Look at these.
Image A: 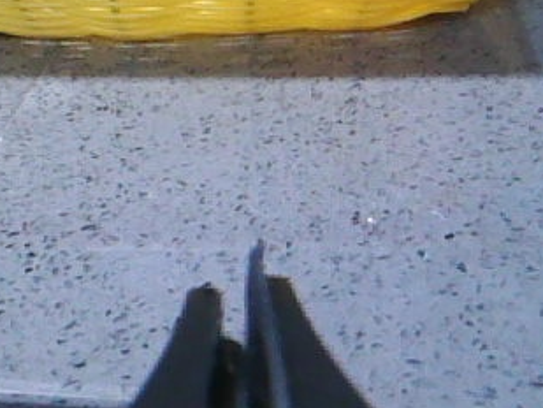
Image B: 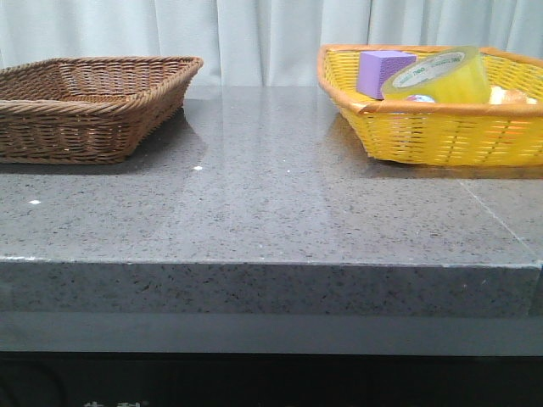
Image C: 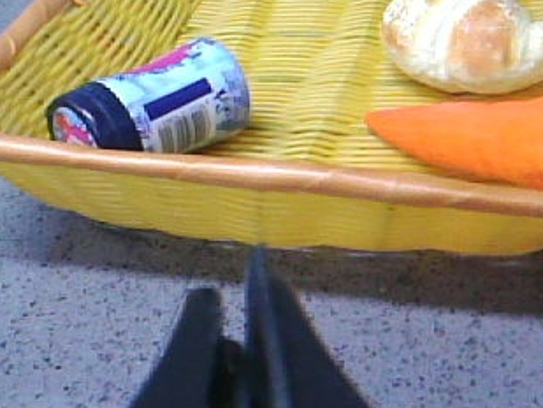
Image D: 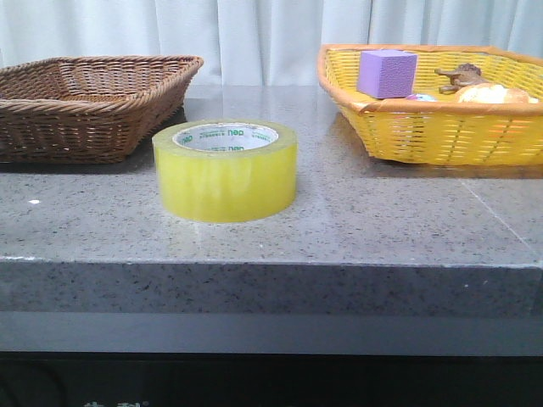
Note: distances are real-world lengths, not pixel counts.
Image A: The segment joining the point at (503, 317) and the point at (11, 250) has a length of twelve centimetres.
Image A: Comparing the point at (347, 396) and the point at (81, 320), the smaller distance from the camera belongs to the point at (347, 396).
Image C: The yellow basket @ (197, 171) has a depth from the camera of thirty centimetres.
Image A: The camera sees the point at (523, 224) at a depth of twenty-three centimetres.
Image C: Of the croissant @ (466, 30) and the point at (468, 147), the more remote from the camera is the croissant @ (466, 30).
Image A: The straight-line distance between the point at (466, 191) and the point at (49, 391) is twelve centimetres.
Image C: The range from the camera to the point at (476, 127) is thirty-four centimetres.
